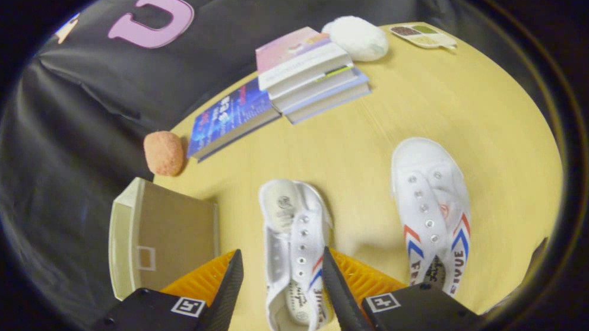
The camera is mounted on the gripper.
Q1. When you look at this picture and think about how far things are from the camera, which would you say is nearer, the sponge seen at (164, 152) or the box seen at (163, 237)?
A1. the box

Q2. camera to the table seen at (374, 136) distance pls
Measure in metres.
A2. 0.273 metres

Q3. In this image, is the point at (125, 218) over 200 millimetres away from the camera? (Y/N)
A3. Y

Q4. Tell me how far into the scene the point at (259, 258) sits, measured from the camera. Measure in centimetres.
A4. 27.1 centimetres

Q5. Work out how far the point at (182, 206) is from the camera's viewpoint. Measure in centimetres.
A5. 28.5 centimetres

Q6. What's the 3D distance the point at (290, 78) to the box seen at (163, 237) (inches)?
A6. 13.8 inches

